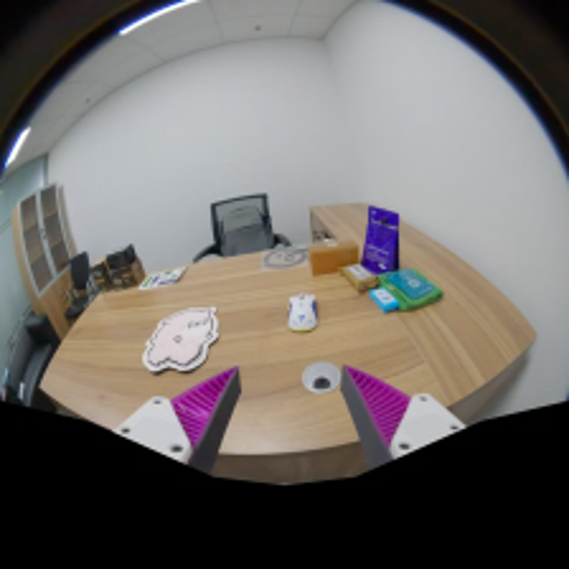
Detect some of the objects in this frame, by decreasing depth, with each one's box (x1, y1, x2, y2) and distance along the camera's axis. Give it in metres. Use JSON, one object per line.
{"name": "black office chair", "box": [193, 193, 290, 262], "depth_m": 1.416}
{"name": "orange box", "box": [307, 239, 358, 277], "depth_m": 0.645}
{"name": "purple package", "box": [361, 206, 399, 274], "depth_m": 0.582}
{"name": "brown snack package", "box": [340, 264, 378, 292], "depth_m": 0.573}
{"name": "small blue box", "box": [368, 290, 399, 312], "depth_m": 0.489}
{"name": "white computer mouse", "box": [287, 295, 318, 333], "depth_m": 0.479}
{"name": "pink cartoon mouse pad", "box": [142, 307, 218, 373], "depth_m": 0.464}
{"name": "green package", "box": [378, 269, 445, 310], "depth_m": 0.462}

